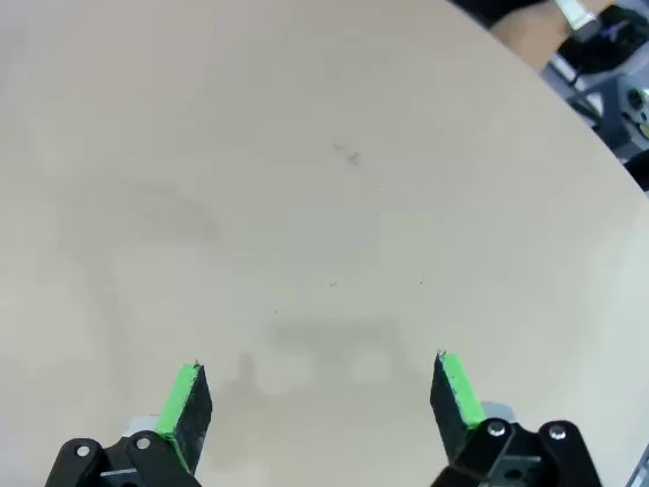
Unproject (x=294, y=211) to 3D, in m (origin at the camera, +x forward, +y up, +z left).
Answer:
(0.256, 0.019, 0.018)

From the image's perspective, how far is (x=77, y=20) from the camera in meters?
0.249

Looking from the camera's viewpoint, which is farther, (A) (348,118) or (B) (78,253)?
(A) (348,118)

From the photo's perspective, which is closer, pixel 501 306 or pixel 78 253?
pixel 78 253

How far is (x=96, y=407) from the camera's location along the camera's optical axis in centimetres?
21.9

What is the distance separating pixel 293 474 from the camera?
233 millimetres

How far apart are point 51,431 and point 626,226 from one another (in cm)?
46.1

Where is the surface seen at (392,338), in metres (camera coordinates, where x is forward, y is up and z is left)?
(0.255, -0.058, -0.042)

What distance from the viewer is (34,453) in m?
0.205

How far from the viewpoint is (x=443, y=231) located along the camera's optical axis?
27.0 centimetres

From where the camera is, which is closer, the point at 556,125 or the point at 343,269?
the point at 343,269

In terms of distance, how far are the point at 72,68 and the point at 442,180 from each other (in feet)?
0.890

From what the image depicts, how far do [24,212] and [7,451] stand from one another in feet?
0.536

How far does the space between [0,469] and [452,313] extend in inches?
12.95

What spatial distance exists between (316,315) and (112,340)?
0.410 feet

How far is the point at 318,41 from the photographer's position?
0.905 ft

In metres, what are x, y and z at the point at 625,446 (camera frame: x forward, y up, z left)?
(0.273, -0.178, -0.265)

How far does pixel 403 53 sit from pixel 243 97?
0.401 feet

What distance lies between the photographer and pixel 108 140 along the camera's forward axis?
242 mm

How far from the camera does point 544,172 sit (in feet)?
0.953

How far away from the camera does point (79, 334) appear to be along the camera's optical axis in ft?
0.732
